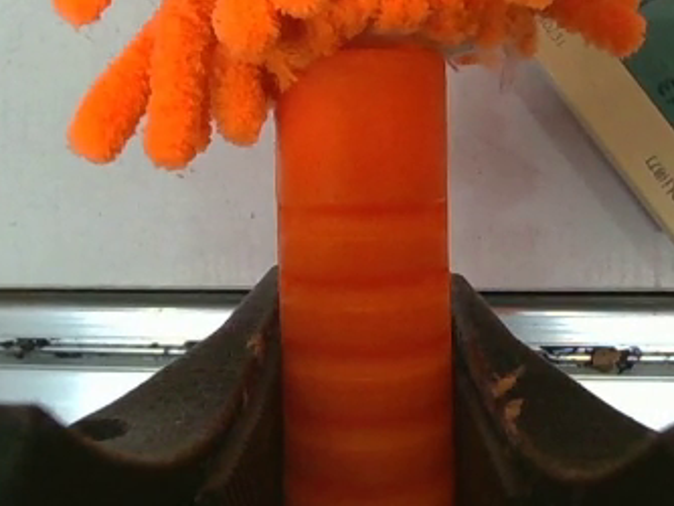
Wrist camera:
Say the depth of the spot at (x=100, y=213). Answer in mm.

241 millimeters

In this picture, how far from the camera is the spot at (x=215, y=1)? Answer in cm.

10.4 centimeters

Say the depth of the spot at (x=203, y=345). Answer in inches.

4.2 inches

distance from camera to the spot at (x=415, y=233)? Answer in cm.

11.1 centimeters

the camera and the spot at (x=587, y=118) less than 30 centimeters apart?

yes

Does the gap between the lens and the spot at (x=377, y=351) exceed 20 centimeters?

no

